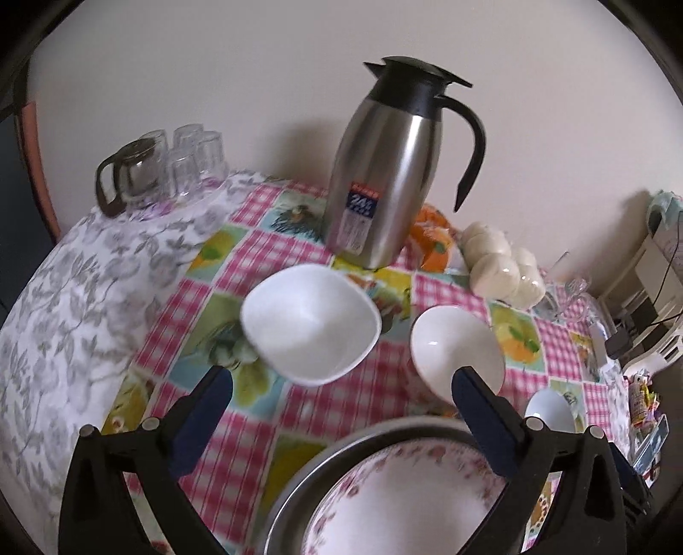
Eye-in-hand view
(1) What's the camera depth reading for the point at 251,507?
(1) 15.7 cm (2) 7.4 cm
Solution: 1
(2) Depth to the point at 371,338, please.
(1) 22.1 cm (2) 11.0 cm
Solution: 1
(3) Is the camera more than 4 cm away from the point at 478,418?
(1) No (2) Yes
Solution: 2
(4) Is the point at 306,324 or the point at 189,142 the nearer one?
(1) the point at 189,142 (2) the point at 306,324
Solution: 2
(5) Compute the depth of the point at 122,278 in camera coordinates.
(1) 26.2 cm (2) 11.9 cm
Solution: 1
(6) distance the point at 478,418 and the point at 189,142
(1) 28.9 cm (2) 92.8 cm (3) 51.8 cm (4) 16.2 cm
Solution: 3
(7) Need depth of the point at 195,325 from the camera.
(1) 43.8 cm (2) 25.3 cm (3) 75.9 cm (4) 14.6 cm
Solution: 2
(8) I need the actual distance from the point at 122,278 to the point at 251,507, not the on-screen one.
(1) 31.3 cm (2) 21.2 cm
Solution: 1
